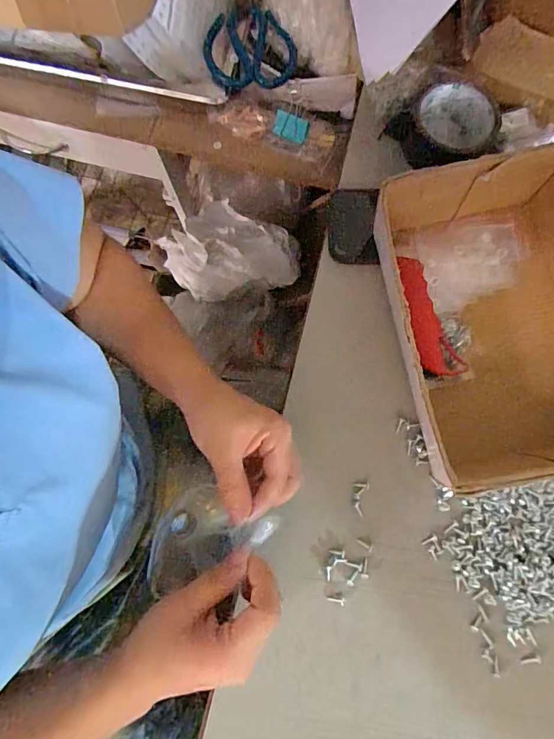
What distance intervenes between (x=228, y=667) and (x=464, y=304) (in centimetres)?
35.0

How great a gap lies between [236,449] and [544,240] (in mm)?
337

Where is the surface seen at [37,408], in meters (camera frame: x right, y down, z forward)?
(-0.151, 0.024, 0.285)

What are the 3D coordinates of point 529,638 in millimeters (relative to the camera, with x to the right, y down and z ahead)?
(211, 223, 362)

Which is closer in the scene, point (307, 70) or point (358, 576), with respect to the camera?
point (358, 576)

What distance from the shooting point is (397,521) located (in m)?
0.39

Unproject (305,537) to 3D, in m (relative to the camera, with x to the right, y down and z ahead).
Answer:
(0.026, 0.147, 0.389)

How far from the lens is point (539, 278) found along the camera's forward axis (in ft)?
1.28

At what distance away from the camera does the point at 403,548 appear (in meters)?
0.39

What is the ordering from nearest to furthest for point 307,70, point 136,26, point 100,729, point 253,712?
point 100,729
point 253,712
point 136,26
point 307,70

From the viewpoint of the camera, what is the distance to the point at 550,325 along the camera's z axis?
1.245ft

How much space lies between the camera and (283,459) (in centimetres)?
33.6

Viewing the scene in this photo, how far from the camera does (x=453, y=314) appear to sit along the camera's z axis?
407 mm

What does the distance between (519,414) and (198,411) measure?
278 millimetres

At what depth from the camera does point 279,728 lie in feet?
1.21

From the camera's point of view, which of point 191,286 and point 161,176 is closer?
point 161,176

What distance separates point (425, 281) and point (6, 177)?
33.8 centimetres

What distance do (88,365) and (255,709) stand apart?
0.31 metres

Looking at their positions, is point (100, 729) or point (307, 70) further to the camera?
point (307, 70)

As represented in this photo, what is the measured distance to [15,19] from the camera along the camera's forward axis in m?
0.46

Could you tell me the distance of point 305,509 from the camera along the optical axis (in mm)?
401

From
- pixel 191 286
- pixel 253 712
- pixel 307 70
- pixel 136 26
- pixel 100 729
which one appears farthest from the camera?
pixel 191 286

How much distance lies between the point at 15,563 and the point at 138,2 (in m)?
0.52
